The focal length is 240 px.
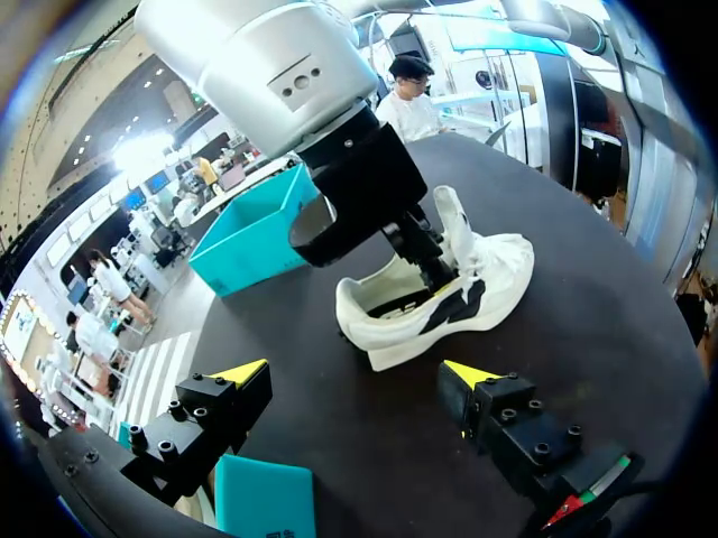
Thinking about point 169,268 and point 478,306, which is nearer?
point 478,306

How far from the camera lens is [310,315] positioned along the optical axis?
405mm

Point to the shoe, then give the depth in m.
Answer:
(456, 298), 0.245 m

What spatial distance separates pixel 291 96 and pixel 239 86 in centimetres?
3.2

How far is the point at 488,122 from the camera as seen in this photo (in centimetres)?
291.0

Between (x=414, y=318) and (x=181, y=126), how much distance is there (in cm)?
783.3

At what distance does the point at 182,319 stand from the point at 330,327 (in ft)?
9.11

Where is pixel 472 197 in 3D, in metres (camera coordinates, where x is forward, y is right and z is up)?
(0.477, 0.266, 0.176)

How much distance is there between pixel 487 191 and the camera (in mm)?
477

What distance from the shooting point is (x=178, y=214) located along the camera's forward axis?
3799 millimetres

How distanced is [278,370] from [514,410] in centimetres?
35.4

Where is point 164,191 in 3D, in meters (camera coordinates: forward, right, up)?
(4.234, -4.837, 2.108)

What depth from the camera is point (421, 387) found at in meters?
0.25

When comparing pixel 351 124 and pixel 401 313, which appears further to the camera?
pixel 401 313

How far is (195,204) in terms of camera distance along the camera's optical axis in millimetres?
4107

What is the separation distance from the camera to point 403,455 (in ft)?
0.66

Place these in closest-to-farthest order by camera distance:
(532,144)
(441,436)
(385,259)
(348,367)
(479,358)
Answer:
(441,436), (479,358), (348,367), (385,259), (532,144)

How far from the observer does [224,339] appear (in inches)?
17.46
